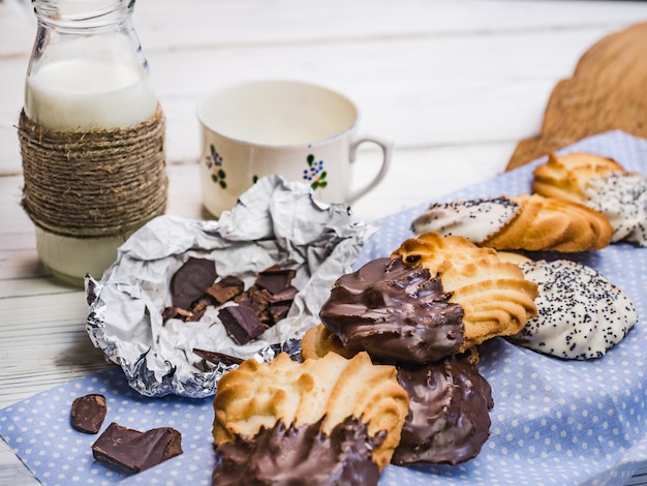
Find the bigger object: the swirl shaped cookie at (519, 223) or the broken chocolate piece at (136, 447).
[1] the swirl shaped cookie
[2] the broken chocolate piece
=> [1]
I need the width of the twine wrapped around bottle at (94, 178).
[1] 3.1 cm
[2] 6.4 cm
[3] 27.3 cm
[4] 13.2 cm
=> [2]
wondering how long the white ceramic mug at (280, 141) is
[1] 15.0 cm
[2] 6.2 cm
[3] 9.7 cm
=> [3]
